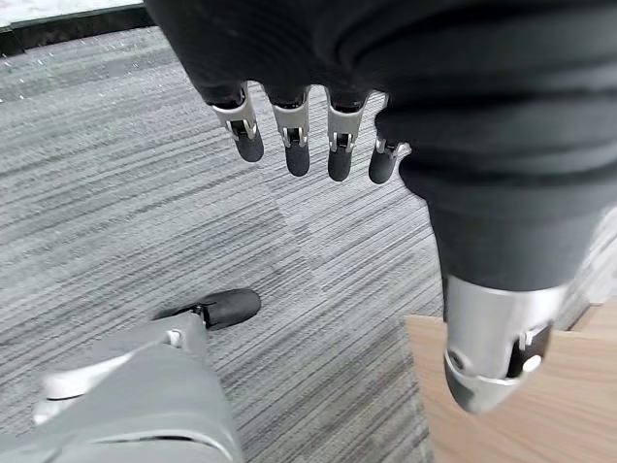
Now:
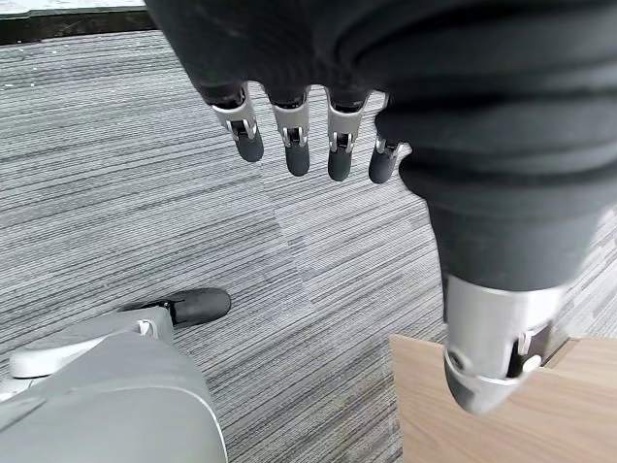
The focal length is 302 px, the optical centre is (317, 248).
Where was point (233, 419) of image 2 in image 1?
[254, 413]
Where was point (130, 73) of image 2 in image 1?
[117, 75]
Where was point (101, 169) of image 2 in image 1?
[98, 175]
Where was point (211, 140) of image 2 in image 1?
[205, 134]
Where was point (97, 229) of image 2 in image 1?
[100, 235]
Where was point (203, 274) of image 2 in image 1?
[210, 271]
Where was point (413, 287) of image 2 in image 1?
[426, 266]
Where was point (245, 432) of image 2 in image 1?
[268, 425]
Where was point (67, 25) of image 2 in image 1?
[49, 33]
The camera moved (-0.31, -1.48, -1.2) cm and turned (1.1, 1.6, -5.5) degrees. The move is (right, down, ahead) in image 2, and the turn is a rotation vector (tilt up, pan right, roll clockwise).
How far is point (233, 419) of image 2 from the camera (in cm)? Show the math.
Match in image 1: (254, 413)
Lens distortion: small
Without the rotation = (254, 413) rotated by (-1.1, -1.6, 5.5) degrees = (228, 414)
Parallax in x = 228 - 233 = -5 px, too small to triangulate
Estimated depth ~ 53.4 cm
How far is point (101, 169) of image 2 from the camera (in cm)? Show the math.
Match in image 1: (98, 175)
Lens distortion: small
Without the rotation = (98, 175) rotated by (-1.1, -1.6, 5.5) degrees = (94, 158)
Parallax in y = 158 - 169 = -11 px
Pixels from centre = 158 - 248 = -90 px
Depth = (focal length * move down - pixels from centre * move ahead) / parallax = (302 * (-1.48) - (-90) * (-1.2)) / (-11) = (-446.96 - 108) / (-11) = -554.96 / (-11) = 50.5 cm
